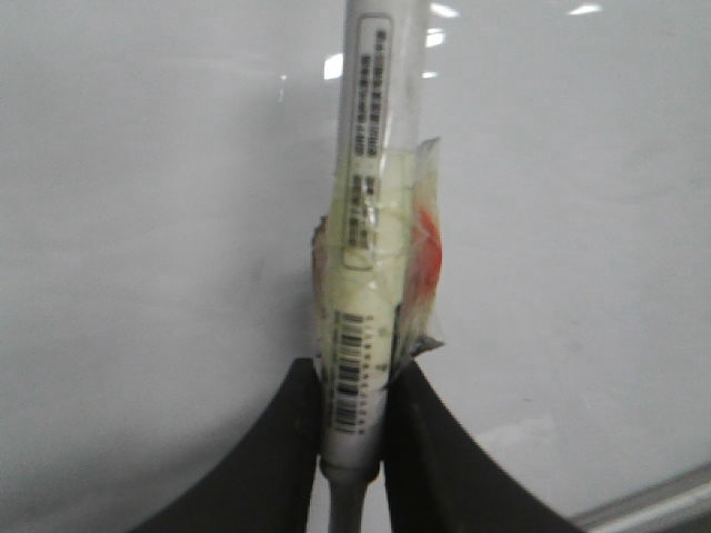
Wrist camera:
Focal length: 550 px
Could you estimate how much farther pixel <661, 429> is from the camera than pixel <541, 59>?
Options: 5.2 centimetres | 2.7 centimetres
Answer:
5.2 centimetres
